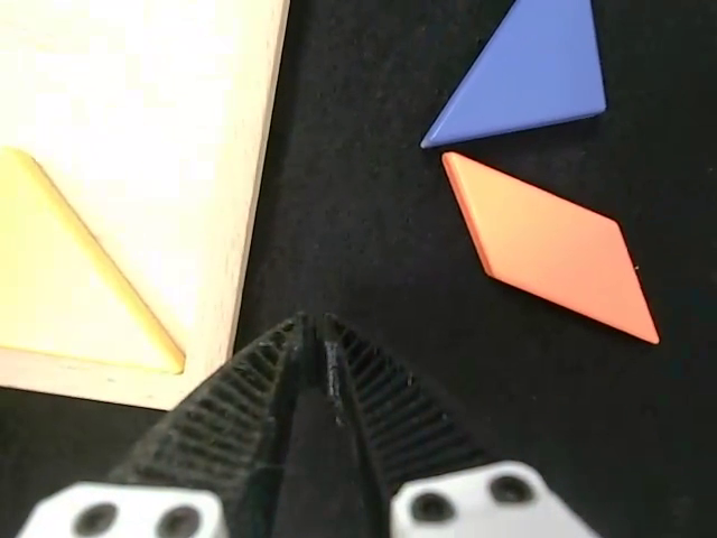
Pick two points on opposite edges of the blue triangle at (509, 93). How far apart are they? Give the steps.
Physical size ≈ 2.6 cm
Edge pixels: (498, 29), (516, 130)
Size in pixels = sqrt((516 - 498)^2 + (130 - 29)^2) = 103 px
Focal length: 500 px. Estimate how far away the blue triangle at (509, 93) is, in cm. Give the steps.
Distance = focal length * physical size / size in pixels = 500 * 2.6 / 103 = 12.6 cm
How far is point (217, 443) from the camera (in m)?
0.087
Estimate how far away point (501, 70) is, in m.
0.132
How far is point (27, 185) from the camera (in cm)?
13.2
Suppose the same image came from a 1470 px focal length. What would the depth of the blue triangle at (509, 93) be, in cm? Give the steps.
Distance = focal length * physical size / size in pixels = 1470 * 2.6 / 103 = 37.1 cm
